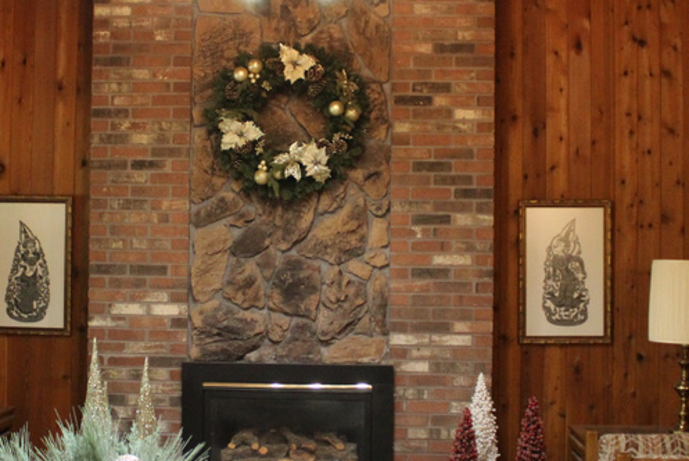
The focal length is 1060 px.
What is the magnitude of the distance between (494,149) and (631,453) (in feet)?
5.97

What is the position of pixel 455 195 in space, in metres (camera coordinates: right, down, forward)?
(0.61, -0.19, 5.85)

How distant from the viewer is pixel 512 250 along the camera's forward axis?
6200mm

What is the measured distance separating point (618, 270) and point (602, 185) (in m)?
0.50

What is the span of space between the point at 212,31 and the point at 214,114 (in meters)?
0.49

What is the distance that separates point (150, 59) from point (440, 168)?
5.67ft

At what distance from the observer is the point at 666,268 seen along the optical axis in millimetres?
5512

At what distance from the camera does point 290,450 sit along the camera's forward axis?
573cm

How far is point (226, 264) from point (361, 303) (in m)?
0.77

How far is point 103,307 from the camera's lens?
5853 mm

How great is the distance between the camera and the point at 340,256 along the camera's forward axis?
229 inches

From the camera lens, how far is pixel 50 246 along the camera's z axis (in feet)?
20.4

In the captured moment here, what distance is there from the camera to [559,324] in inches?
243

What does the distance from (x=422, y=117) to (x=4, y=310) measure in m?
2.72

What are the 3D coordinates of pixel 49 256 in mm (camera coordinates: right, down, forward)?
(-1765, 153, 6225)

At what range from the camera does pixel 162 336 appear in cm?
583

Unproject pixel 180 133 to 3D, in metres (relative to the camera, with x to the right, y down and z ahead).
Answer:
(-0.92, -0.54, 5.86)

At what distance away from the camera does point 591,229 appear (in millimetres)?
6169
